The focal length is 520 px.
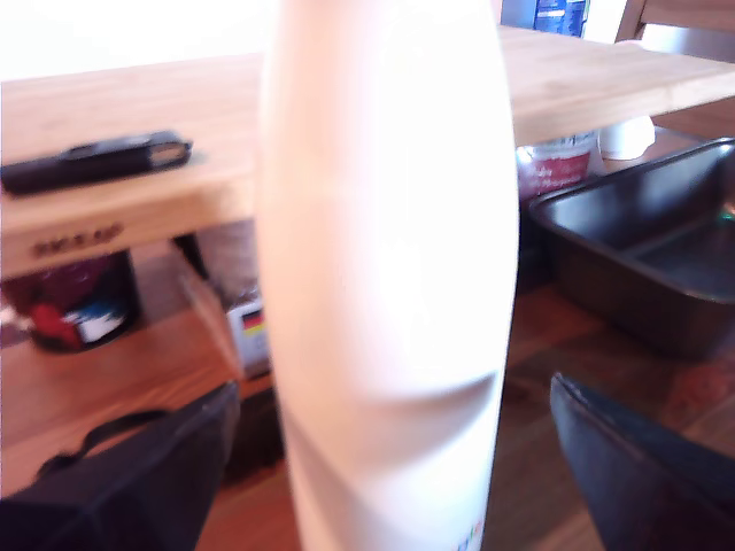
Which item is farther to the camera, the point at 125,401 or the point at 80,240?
the point at 125,401

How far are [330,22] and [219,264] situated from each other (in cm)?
21.0

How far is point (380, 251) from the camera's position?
0.09 meters

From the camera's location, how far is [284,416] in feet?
0.40

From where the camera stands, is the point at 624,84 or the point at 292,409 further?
the point at 624,84

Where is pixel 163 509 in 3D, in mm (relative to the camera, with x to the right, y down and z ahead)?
(-40, 42, 97)

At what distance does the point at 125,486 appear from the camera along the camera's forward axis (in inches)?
3.37

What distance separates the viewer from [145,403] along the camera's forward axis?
0.871ft

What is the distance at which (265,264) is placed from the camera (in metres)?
0.10

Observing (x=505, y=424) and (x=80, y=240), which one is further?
(x=505, y=424)

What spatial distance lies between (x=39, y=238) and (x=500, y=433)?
0.20 meters

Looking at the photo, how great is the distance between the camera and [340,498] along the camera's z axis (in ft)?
0.41

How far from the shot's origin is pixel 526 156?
35.6 cm

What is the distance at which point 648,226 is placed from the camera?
409mm

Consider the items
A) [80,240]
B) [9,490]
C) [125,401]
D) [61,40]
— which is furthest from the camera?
[61,40]

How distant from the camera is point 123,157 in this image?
182 millimetres

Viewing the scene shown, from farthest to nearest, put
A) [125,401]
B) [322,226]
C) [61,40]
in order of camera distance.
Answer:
[61,40] > [125,401] > [322,226]

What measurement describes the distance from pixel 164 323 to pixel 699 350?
0.31m

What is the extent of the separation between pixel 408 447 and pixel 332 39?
82 millimetres

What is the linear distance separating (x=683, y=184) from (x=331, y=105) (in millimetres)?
420

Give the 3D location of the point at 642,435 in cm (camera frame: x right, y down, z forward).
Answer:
(4.9, 2.8, 9.7)

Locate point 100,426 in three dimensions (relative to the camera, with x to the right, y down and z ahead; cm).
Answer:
(-13.5, 6.8, 25.1)

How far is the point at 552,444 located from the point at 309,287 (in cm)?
19.2
